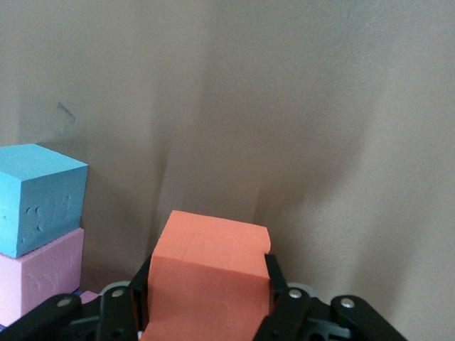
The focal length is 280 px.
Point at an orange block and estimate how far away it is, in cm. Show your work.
Position in the image: (209, 280)
Opposite edges: (149, 274), (269, 289)
Span in the image = sqrt((269 - 149)**2 + (289 - 274)**2) = 121 px
Physical span ~ 5.4 cm
Depth = focal length * physical span / span in the image = 280 * 5.4 / 121 = 12.5 cm
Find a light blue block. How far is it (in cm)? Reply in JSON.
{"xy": [41, 180], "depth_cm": 19.1}
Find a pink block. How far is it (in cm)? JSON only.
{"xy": [46, 273], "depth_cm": 21.6}
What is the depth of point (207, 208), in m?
0.212
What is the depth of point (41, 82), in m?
0.227
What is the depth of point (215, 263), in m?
0.123
